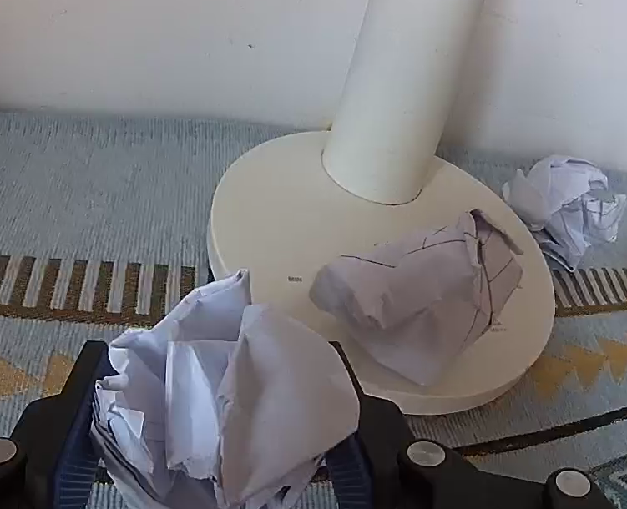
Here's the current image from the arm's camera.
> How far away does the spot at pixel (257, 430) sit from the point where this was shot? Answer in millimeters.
87 millimeters
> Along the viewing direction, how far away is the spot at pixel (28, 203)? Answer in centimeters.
19.4 centimeters
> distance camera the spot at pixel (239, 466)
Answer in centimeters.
8.3 centimeters
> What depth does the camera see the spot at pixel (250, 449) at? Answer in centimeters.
8.5 centimeters
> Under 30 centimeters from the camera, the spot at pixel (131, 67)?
yes
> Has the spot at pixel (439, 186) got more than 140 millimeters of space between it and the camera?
yes
